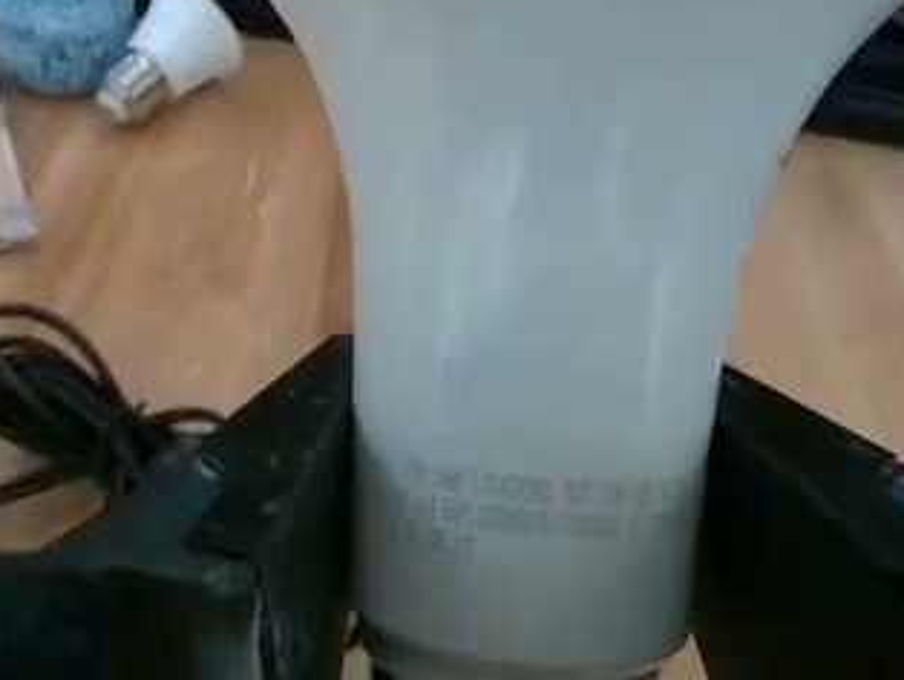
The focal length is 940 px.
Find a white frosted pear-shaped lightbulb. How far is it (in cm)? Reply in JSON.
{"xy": [185, 44], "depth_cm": 38.5}
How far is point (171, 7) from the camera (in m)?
0.388
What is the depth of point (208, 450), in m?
0.074
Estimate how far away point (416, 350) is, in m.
0.080
